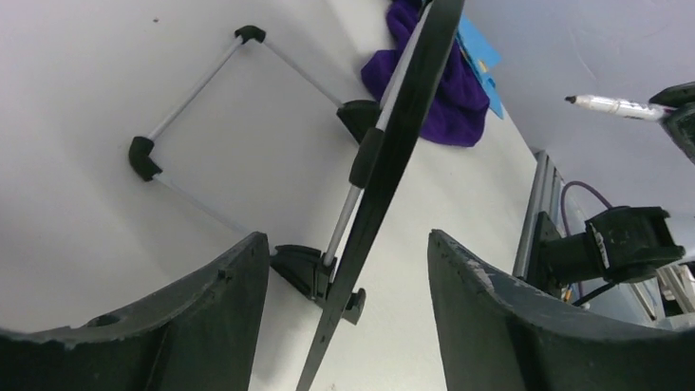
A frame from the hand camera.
> In the unaltered camera image, is the marker at 634,110 to the right or left of the gripper?
Right
> Is the purple cloth at 456,119 less or more of a hazard to an arm working on the right side of the view than to one on the left?
More
